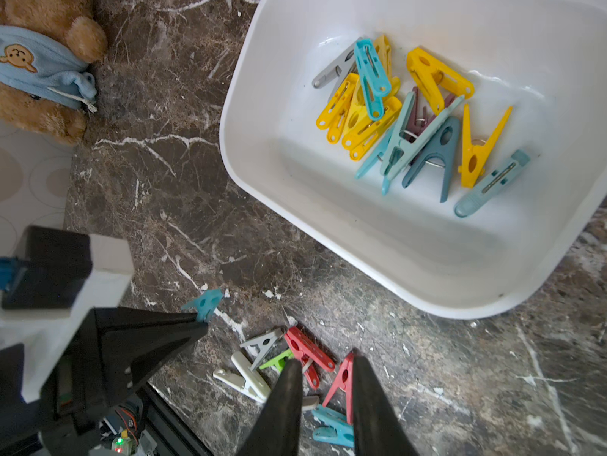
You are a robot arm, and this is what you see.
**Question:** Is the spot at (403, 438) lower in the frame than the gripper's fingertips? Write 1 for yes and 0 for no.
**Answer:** 1.

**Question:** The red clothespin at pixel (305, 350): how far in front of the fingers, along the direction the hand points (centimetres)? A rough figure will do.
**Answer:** 11 cm.

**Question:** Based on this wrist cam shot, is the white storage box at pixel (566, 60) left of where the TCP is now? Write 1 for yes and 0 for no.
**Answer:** 0

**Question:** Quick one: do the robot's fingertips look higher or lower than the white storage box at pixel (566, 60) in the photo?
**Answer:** Lower.

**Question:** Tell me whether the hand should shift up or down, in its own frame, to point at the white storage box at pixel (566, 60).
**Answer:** Up.

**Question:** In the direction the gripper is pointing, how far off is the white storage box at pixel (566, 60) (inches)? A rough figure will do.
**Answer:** 4 in.

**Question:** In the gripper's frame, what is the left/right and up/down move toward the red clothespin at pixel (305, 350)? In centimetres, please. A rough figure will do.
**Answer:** 2 cm left, 12 cm down.

